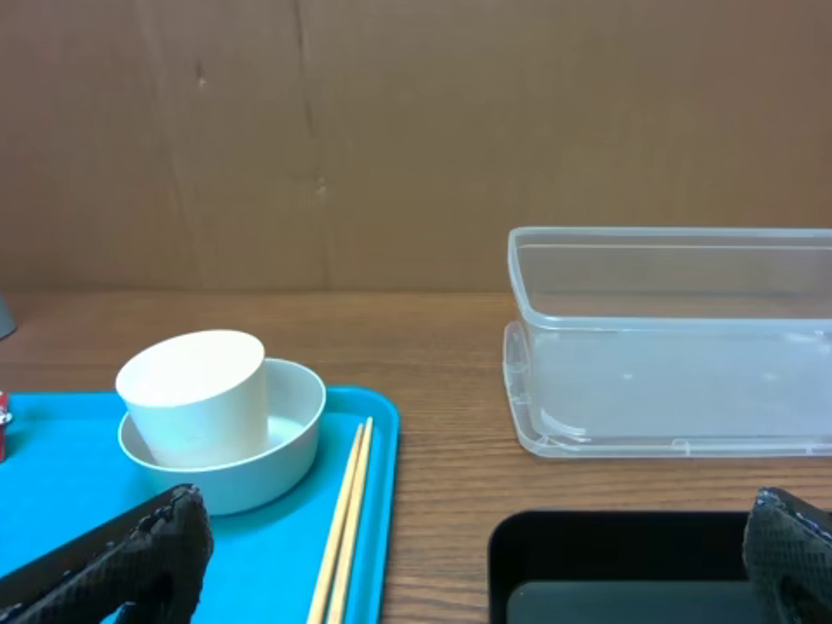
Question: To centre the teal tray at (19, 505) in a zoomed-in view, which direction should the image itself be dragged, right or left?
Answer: right

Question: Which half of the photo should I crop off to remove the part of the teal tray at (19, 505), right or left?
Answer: left

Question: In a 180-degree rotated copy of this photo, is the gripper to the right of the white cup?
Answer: no

